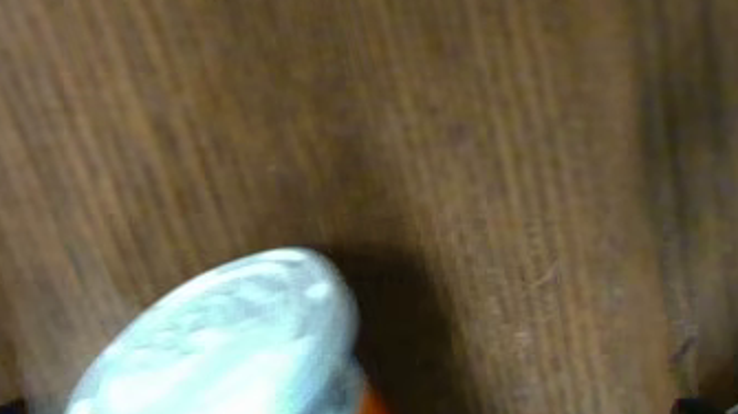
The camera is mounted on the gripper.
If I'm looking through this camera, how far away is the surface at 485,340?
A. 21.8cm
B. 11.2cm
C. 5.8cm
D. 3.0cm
B.
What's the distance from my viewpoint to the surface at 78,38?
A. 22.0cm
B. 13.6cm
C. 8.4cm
C.
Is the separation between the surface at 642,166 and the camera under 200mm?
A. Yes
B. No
A.
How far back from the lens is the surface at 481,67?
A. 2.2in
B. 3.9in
B.
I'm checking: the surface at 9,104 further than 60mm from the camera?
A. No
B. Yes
B.
